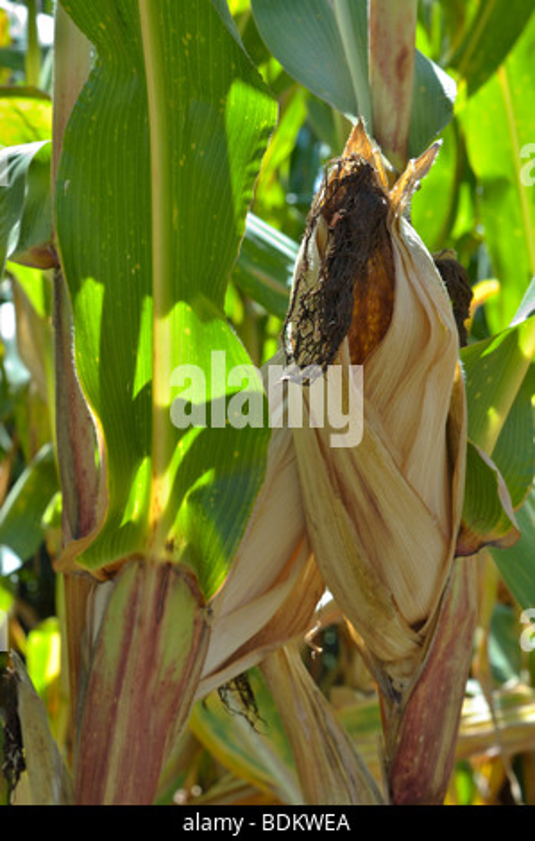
The real-world width of the dried corn husk at 403,408 is close to 0.071 meters.
From one end to the other, the dried corn husk at 403,408 is roughly 0.245 meters.
The image puts the dried corn husk at 403,408 at a depth of 0.622 meters.
